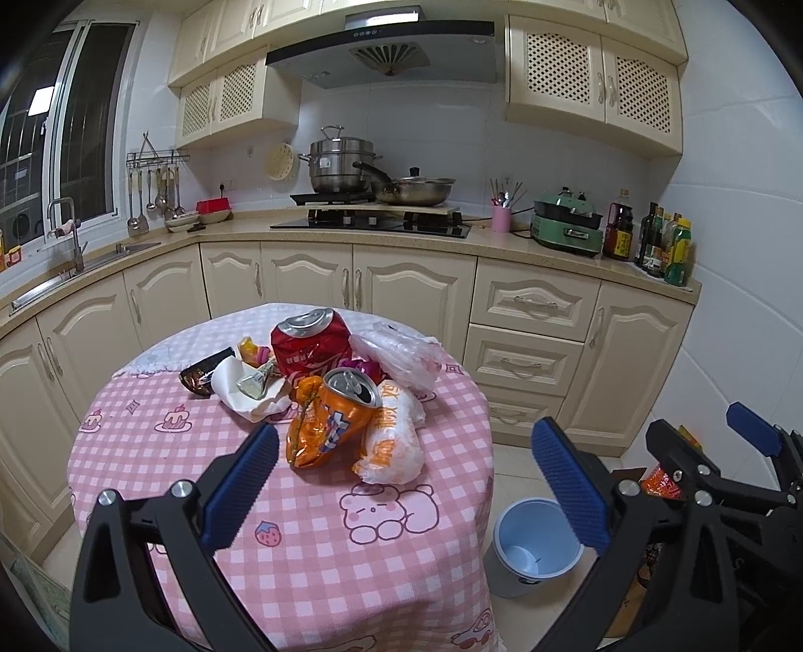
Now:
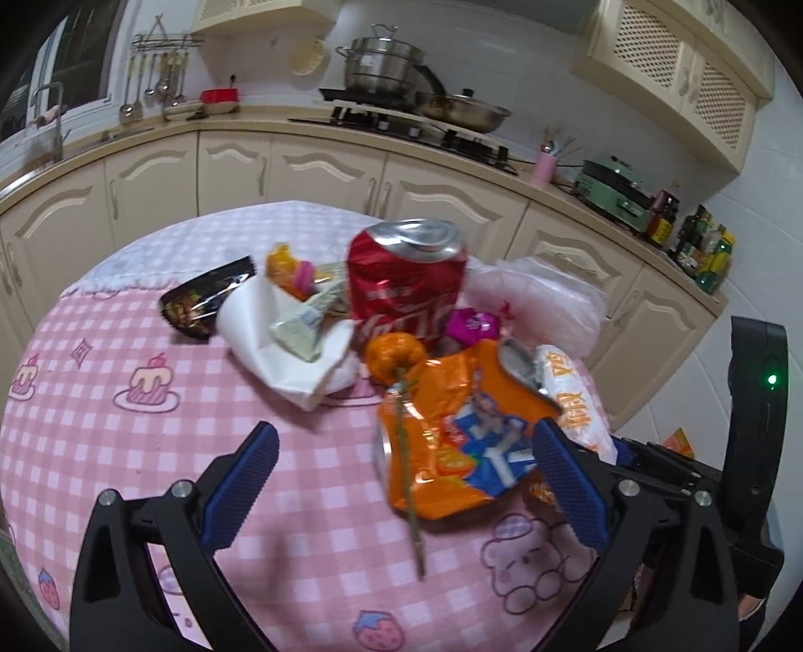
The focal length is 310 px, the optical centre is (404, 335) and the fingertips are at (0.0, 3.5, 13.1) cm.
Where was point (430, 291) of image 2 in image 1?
[326, 353]
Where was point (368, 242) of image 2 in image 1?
[277, 331]
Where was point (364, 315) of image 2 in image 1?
[287, 372]
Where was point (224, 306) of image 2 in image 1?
[213, 374]
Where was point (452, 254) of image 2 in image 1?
[323, 328]
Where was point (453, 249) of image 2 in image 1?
[324, 325]
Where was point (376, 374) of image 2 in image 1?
[300, 406]
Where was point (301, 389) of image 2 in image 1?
[246, 410]
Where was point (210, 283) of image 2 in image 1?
[209, 364]
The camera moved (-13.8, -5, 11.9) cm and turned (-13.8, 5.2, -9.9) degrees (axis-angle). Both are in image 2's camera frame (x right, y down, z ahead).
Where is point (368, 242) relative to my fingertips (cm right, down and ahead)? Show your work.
Same point in image 1: (277, 331)
Lens distortion: too large to triangulate
Estimated depth ~ 18.2 cm
Right of the camera ~ -2.2 cm
Down from the camera ~ -5.7 cm
Offset = (right, down, depth) - fingertips = (-2.2, -5.7, 18.2) - (0.0, 3.5, 13.1) = (-2.2, -9.2, 5.1) cm
Is that point where the fingertips would close? no
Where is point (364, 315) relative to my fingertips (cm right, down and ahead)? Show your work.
Same point in image 1: (287, 372)
Lens distortion: too large to triangulate
Estimated depth ~ 20.6 cm
Right of the camera = (x - centre x) * depth / focal length = (364 - 404) * 20.6 / 310 = -2.7 cm
Down from the camera = (y - centre y) * depth / focal length = (315 - 335) * 20.6 / 310 = -1.3 cm
Offset = (right, down, depth) - fingertips = (-2.7, -1.3, 20.6) - (0.0, 3.5, 13.1) = (-2.7, -4.8, 7.5) cm
Is that point where the fingertips would close? no
